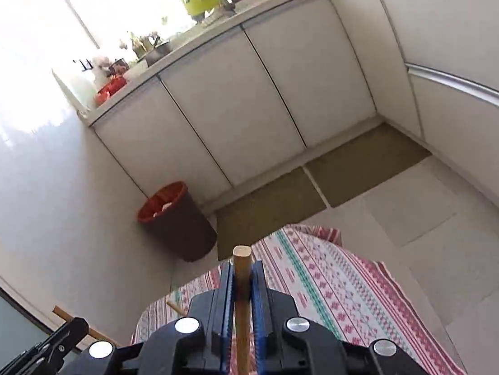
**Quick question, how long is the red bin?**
approximately 0.371 meters

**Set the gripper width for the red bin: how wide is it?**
approximately 0.224 meters

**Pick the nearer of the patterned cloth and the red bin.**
the patterned cloth

